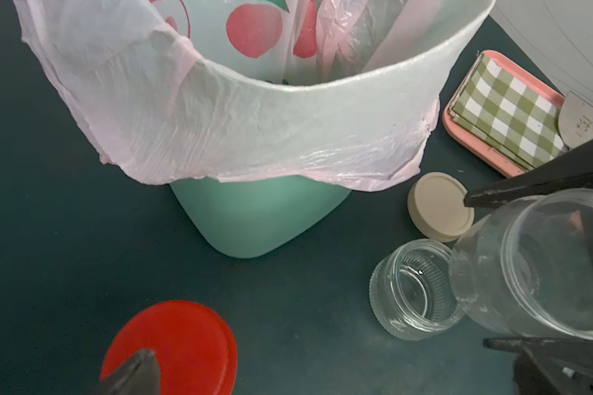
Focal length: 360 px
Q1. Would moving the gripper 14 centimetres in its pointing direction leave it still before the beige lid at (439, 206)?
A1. Yes.

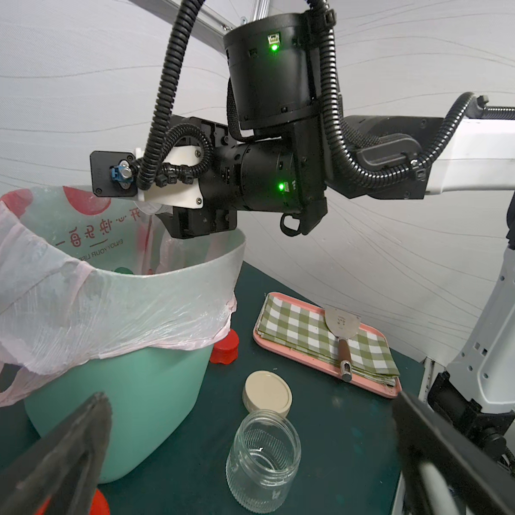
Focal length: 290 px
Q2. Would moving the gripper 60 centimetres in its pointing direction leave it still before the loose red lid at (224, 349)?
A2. No.

